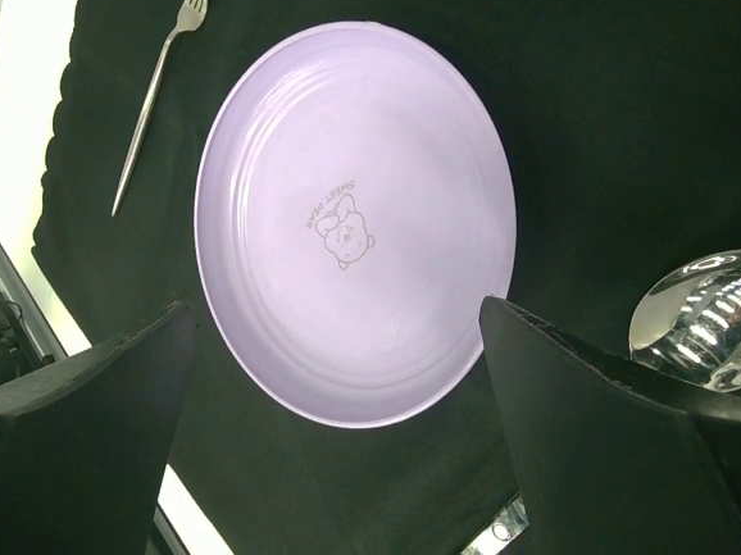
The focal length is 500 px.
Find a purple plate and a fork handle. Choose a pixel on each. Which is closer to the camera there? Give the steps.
Purple plate: at (355, 218), depth: about 26.3 cm
Fork handle: at (148, 107), depth: about 37.2 cm
Compare the depths: 26.3 < 37.2
Closer: purple plate
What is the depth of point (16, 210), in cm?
55.4
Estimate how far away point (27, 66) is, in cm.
51.3
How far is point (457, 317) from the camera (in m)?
0.226
